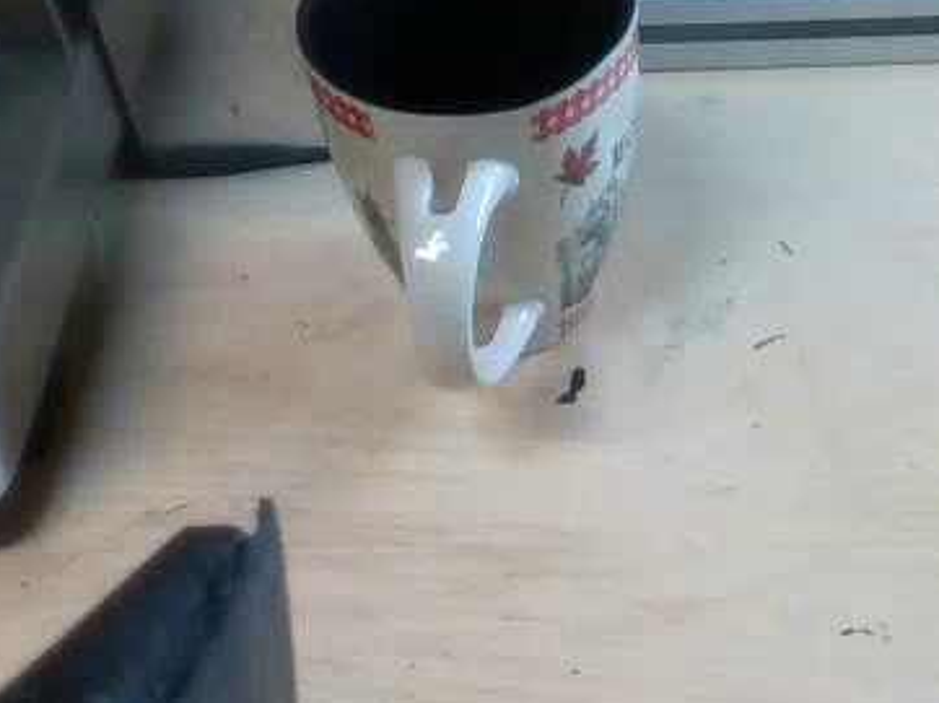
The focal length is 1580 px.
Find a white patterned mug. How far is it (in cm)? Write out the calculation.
Pixel: (473, 136)
Opposite edges: (346, 186), (638, 89)
Apparent size = √((638 − 346)² + (186 − 89)²) = 308 px
Physical size ≈ 7.5 cm
Depth = focal length × physical size ÷ apparent size = 1580 × 7.5 ÷ 308 = 38.5 cm
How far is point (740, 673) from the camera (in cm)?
36.8
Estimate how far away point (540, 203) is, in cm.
37.7
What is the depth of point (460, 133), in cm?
35.6
